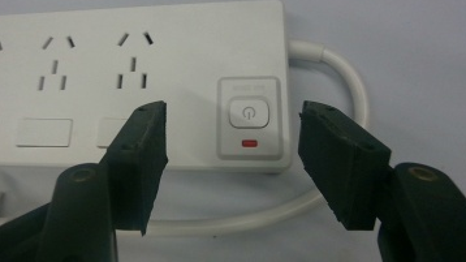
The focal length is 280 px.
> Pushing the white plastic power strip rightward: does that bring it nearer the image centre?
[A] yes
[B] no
[A]
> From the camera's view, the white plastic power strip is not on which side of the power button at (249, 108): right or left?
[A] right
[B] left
[A]
